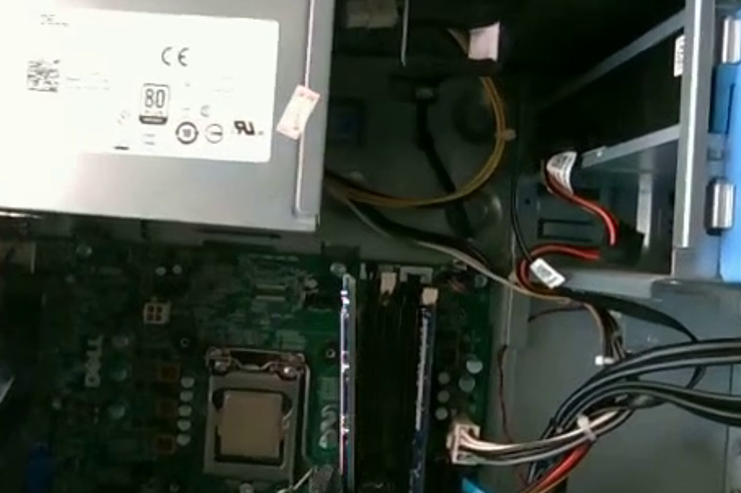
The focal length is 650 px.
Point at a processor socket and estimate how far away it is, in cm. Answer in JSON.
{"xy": [258, 387], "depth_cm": 32.8}
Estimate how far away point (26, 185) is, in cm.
19.2
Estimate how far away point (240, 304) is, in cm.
33.3
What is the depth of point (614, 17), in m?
0.22
